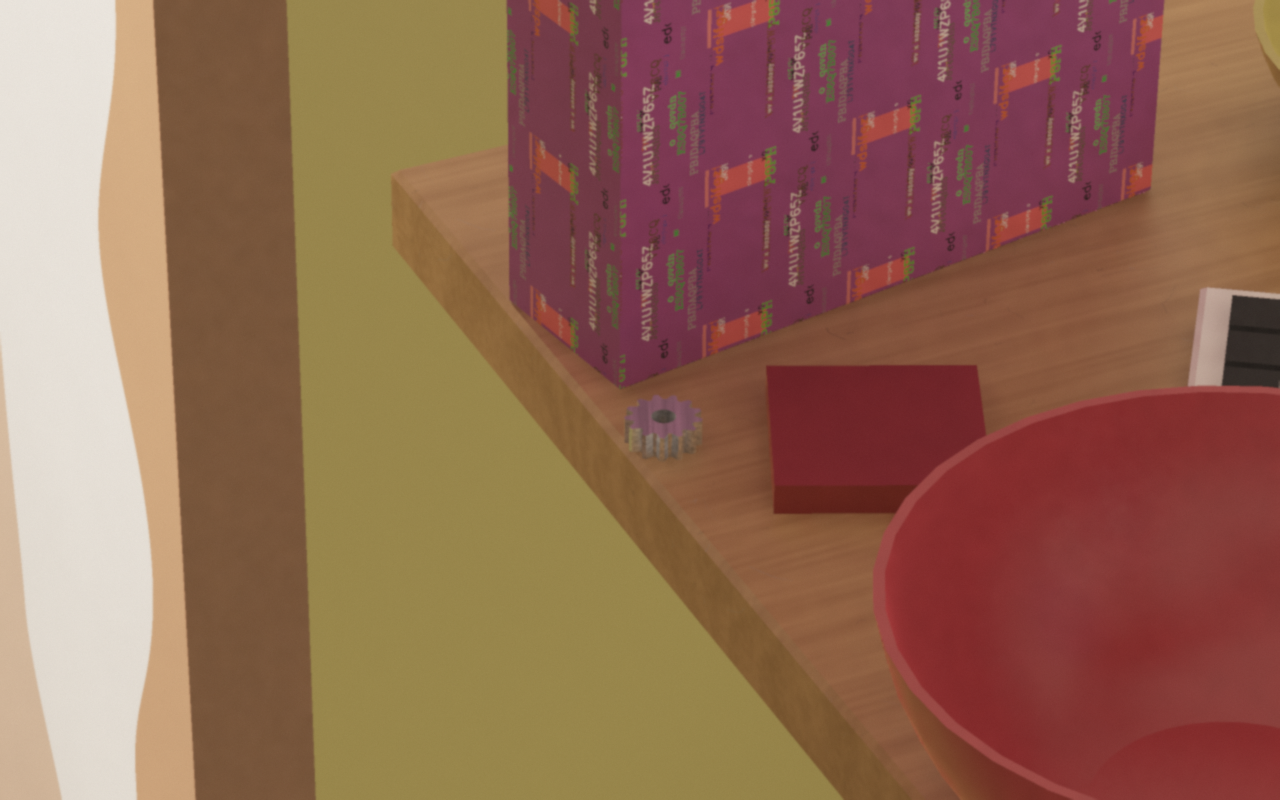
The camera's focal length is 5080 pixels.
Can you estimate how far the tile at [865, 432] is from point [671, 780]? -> 1.07 m
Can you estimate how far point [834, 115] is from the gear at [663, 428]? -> 0.11 m
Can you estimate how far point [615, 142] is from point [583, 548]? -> 1.24 m
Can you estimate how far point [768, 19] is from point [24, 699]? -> 0.58 m
